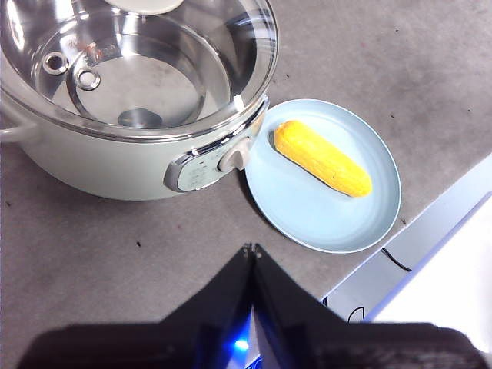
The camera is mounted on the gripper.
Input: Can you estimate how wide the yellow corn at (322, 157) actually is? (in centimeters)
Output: Something like 4.4 cm.
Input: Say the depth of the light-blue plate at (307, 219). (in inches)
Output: 15.8 in from the camera.
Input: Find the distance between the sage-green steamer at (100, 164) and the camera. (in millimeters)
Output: Close to 273 mm.
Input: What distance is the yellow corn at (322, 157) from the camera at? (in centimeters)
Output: Maybe 40.8 cm.
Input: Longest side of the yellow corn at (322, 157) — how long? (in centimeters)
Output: About 13.5 cm, I think.
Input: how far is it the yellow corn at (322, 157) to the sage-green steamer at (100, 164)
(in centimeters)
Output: Roughly 24.2 cm in a straight line.
